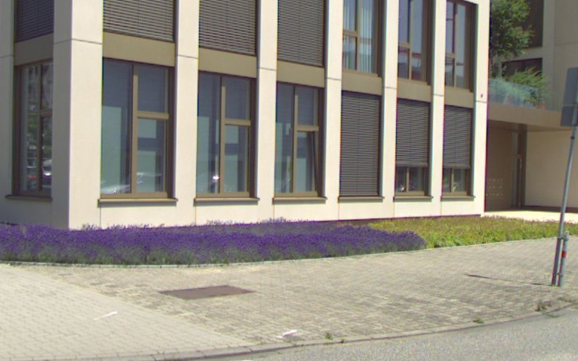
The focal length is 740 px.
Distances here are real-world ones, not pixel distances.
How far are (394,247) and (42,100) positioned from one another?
27.7ft

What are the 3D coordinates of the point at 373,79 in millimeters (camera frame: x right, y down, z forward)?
(2439, -2883, 22595)

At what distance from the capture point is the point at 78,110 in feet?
49.2

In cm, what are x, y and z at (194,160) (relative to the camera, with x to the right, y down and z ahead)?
(-226, -47, 1733)

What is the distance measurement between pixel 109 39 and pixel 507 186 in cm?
2612

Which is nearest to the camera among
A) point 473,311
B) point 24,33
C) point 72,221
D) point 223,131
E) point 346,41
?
point 473,311

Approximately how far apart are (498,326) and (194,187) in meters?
9.50

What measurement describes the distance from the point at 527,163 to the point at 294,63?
73.4 feet

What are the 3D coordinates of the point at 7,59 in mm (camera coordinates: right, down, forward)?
(-6641, -2770, 16786)

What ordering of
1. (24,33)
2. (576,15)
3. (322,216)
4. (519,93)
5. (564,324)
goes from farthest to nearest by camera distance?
(576,15) > (519,93) > (322,216) > (24,33) > (564,324)

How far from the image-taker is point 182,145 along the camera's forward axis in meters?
17.1

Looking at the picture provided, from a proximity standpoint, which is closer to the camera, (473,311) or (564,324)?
(564,324)

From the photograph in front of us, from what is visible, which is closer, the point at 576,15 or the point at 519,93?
the point at 519,93

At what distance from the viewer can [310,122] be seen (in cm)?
2123

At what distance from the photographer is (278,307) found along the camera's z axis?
9264 millimetres

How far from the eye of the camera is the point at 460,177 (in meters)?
27.3

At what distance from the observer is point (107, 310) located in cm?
848

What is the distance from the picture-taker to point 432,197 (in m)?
24.9

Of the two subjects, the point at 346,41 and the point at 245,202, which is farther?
the point at 346,41

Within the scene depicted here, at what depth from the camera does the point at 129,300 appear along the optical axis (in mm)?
9088

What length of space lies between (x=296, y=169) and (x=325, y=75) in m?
2.72

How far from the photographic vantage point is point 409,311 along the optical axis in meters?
9.77

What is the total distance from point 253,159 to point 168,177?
2.79 metres
